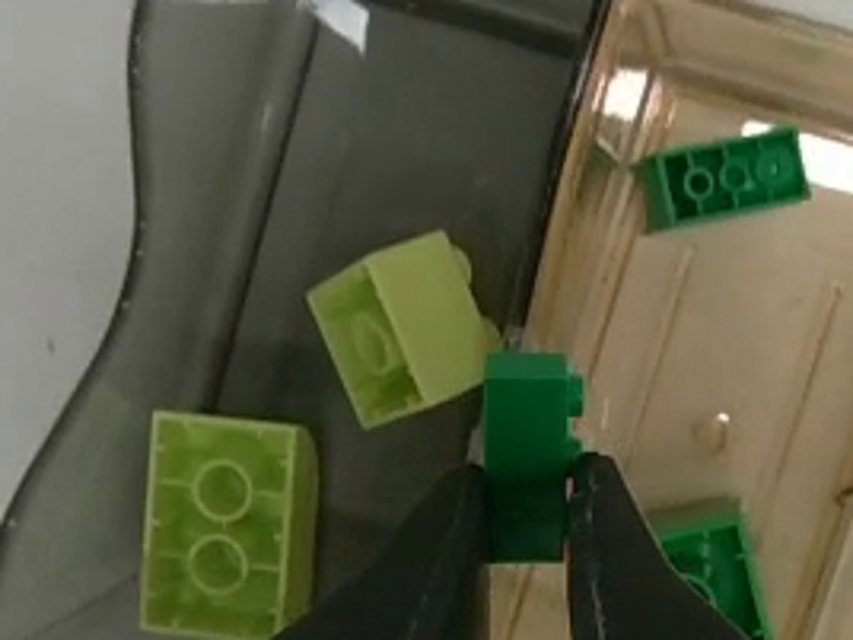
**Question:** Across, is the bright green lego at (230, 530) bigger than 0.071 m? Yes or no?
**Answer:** No

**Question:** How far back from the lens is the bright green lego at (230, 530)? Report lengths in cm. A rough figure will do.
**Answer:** 27 cm

